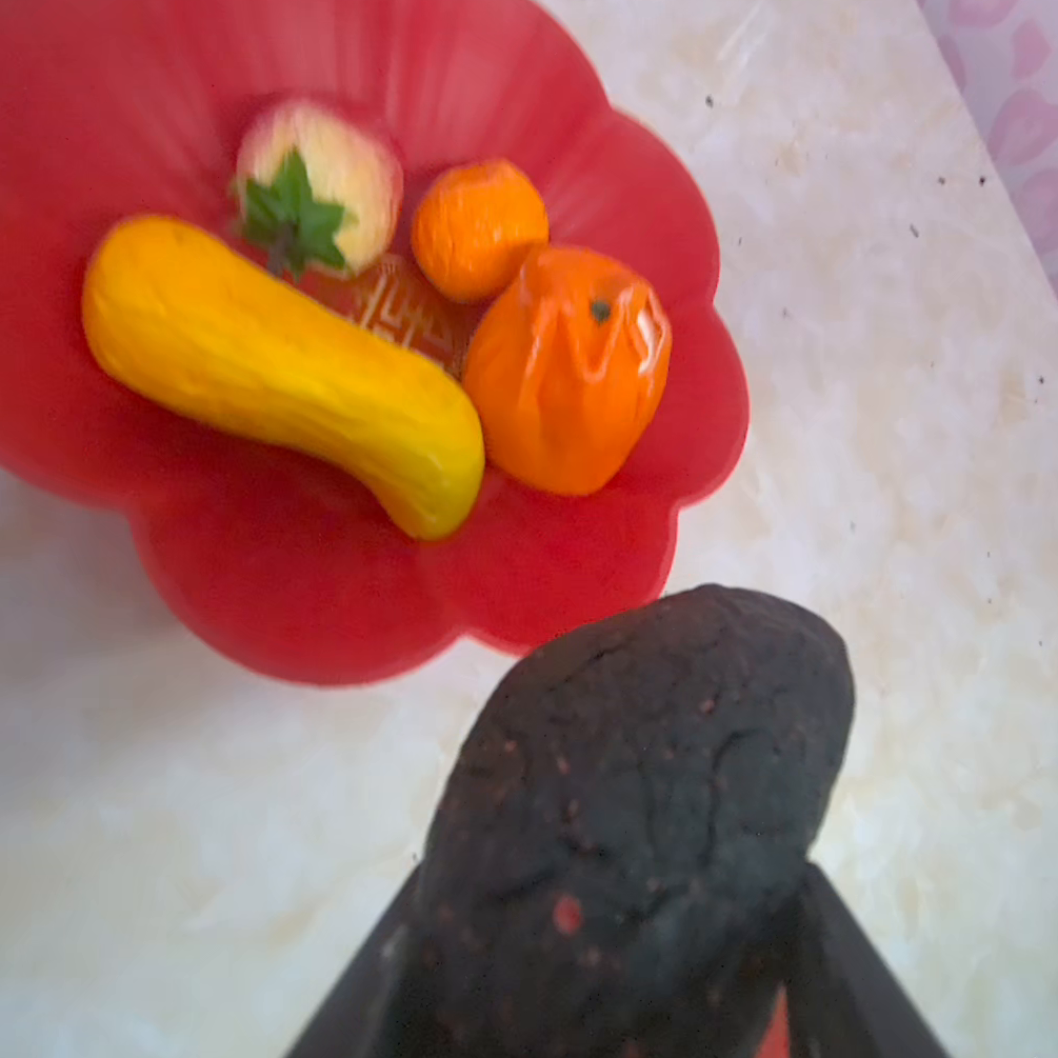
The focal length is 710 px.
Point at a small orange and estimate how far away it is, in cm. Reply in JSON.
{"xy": [480, 219], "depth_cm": 25.1}
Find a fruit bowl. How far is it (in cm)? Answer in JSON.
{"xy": [107, 70], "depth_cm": 20.2}
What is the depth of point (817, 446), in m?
0.368
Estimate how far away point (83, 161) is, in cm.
20.1
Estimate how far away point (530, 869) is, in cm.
7.0
